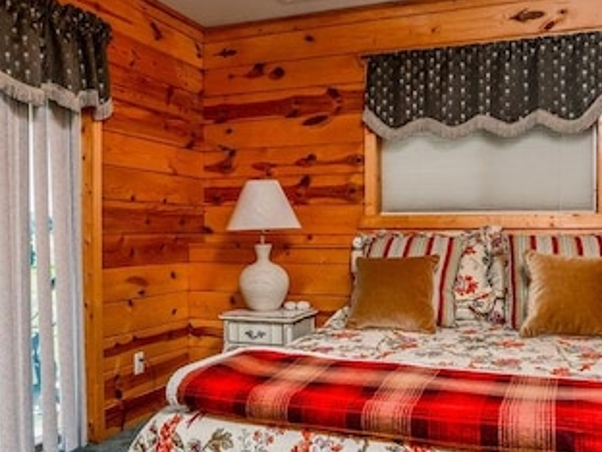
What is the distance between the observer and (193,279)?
13.4ft

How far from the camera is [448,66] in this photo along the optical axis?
351 cm

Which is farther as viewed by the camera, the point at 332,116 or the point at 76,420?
the point at 332,116

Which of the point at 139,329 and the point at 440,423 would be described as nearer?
the point at 440,423

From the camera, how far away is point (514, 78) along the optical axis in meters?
3.39

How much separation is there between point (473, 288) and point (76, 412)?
1.90 metres

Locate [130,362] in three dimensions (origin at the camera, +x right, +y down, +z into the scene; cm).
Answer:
(-88, 70, 342)

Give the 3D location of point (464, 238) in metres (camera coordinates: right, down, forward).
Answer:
(0.77, 0.06, 3.18)

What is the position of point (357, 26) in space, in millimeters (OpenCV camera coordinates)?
(312, -1101, 3769)

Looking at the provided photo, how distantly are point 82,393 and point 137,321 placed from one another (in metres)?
0.52

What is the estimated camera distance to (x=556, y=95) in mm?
3309

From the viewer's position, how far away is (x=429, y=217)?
11.8 feet

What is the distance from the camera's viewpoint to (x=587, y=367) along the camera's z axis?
2.02m

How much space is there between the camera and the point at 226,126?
4.07 metres

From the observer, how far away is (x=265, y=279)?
3560mm

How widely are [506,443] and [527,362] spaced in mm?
775

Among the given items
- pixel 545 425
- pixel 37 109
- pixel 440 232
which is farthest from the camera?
pixel 440 232

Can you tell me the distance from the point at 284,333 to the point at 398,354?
126 centimetres

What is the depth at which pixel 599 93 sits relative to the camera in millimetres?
3252

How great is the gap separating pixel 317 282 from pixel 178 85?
1382 millimetres

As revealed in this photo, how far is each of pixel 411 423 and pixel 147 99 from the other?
2.59 meters

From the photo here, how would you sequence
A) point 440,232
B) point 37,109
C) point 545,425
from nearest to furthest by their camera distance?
point 545,425 < point 37,109 < point 440,232

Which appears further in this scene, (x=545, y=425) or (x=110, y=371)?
(x=110, y=371)
